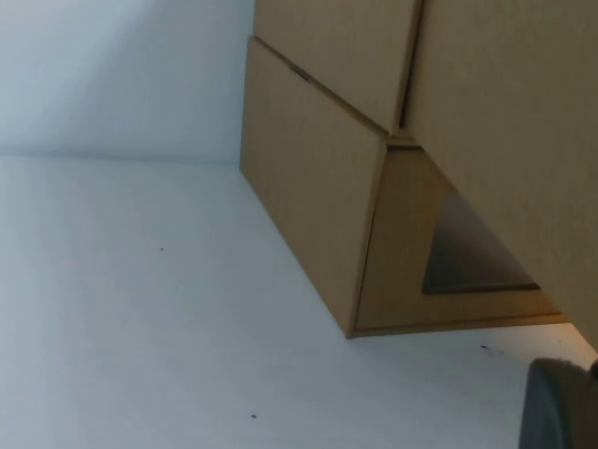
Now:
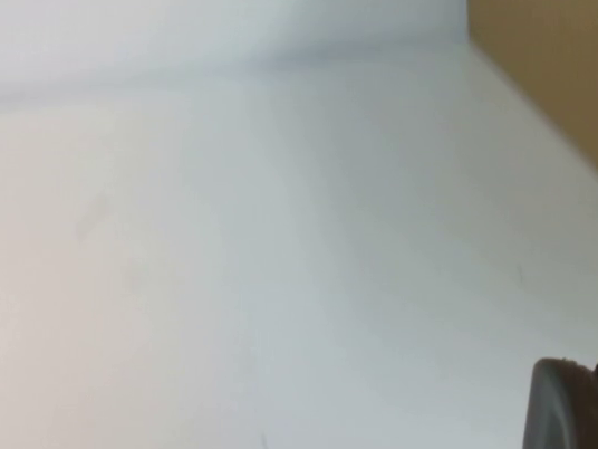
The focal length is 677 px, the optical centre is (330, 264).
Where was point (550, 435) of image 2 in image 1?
on the gripper
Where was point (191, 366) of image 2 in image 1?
out of view
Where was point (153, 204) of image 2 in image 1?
out of view
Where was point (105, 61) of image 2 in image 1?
out of view
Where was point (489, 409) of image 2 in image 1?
out of view
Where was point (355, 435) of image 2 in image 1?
out of view
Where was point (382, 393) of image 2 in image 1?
out of view
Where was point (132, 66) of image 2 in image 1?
out of view
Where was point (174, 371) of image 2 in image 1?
out of view
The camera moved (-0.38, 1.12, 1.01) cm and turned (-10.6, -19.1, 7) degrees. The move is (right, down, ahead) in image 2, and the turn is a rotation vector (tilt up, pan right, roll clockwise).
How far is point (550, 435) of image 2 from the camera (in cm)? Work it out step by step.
In image 1: it moves with the camera, so can't triangulate
Depth by eye: about 10.2 cm
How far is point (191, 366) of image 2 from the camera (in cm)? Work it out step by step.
In image 1: out of view, so can't triangulate
Depth by eye: about 28.7 cm
